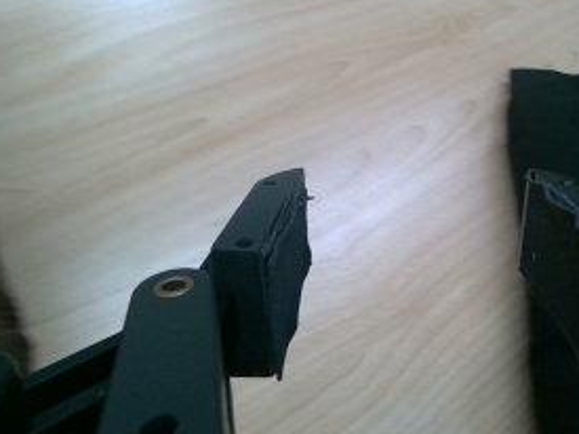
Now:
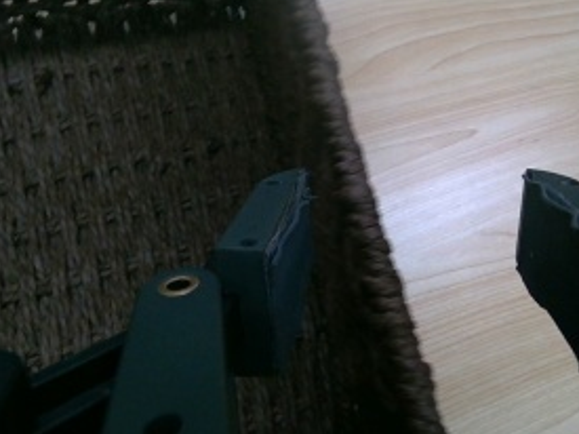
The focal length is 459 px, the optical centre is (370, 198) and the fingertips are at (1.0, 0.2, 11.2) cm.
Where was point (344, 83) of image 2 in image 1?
[45, 90]
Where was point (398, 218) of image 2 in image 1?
[105, 224]
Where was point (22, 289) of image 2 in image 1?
out of view
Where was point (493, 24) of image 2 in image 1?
[228, 8]
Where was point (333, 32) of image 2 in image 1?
[30, 38]
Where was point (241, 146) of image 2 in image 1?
out of view
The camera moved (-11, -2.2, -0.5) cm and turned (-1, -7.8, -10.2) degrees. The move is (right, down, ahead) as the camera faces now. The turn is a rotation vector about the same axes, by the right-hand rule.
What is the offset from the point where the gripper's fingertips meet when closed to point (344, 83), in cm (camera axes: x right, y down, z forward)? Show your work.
Same point in image 1: (45, 90)
Lens distortion: small
Corrected for the turn = (45, 90) rotated by (1, 7.8, 10.2) degrees = (152, 44)
Parallax in x = 152 - 344 = -192 px
Pixels from centre = 152 - 370 = -218 px
Depth = (focal length * move right - pixels from centre * move ahead) / parallax = (459 * (-11) - (-218) * (-0.5)) / (-192) = (-5049 - 109) / (-192) = -5158 / (-192) = 26.9 cm
Right of the camera = (x - centre x) * depth / focal length = (344 - 370) * 26.9 / 459 = -1.5 cm
Down from the camera = (y - centre y) * depth / focal length = (83 - 198) * 26.9 / 459 = -6.7 cm
From the fingertips = (right, down, depth) - fingertips = (-1.5, -6.7, 26.9) - (1.0, 0.2, 11.2) = (-2.5, -6.9, 15.7) cm
Between the fingers? no
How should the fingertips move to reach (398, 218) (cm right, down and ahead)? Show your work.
Same point in image 1: (105, 224)
Lens distortion: small
Corrected for the turn = (105, 224) rotated by (1, 7.8, 10.2) degrees = (183, 176)
Parallax in x = 183 - 398 = -215 px
Pixels from centre = 183 - 370 = -187 px
Depth = (focal length * move right - pixels from centre * move ahead) / parallax = (459 * (-11) - (-187) * (-0.5)) / (-215) = (-5049 - 93.5) / (-215) = -5142.5 / (-215) = 23.9 cm
Right of the camera = (x - centre x) * depth / focal length = (398 - 370) * 23.9 / 459 = 1.5 cm
Down from the camera = (y - centre y) * depth / focal length = (218 - 198) * 23.9 / 459 = 1.0 cm
From the fingertips = (right, down, depth) - fingertips = (1.5, 1.0, 23.9) - (1.0, 0.2, 11.2) = (0.5, 0.8, 12.7) cm
Between the fingers? no
